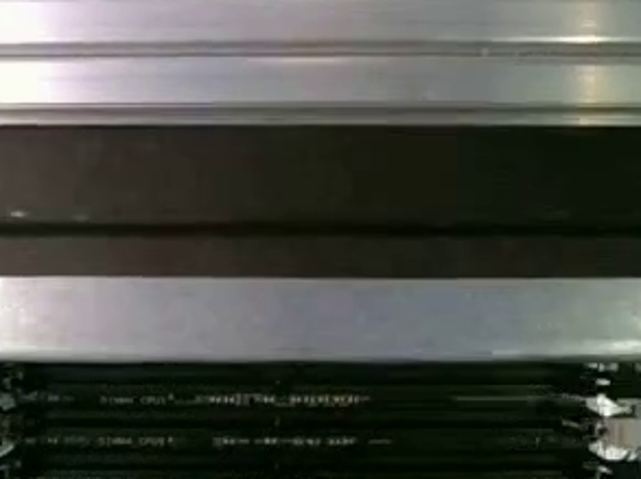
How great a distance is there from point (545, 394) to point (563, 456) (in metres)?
0.01

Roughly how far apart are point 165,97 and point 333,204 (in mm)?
194

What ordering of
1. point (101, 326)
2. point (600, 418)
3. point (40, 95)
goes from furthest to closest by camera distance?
point (40, 95)
point (600, 418)
point (101, 326)

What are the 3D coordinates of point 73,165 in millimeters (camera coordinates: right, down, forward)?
(-19, -6, 66)

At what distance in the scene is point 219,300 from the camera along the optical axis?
0.07m

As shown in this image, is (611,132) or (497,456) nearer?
(611,132)

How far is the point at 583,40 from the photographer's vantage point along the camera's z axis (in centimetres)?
25.8

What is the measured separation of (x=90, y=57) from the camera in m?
0.25

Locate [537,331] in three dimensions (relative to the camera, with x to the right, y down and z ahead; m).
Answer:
(0.017, 0.007, 0.069)

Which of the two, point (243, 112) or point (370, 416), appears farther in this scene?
point (243, 112)

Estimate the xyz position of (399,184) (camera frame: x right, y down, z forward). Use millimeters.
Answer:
(6, -4, 67)

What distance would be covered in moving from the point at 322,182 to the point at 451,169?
10 millimetres

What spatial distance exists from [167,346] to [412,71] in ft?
0.66

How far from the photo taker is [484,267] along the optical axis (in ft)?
0.23

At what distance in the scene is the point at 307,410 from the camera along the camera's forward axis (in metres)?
0.21

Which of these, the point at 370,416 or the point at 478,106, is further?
the point at 478,106

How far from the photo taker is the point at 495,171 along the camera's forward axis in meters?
0.07

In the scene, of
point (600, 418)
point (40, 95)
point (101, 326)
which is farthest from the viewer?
point (40, 95)

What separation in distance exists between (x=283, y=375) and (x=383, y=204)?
0.15 m

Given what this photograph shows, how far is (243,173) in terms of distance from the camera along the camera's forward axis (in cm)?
6.7

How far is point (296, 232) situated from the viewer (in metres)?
0.07

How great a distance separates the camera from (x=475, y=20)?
0.26m
